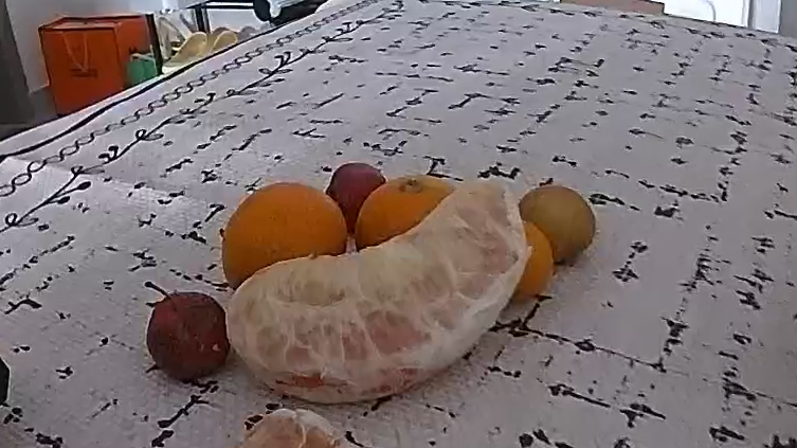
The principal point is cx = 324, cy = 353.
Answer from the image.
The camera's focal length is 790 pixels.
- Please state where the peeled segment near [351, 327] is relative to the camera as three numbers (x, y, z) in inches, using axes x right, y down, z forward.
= [0.2, 0.1, 8.0]
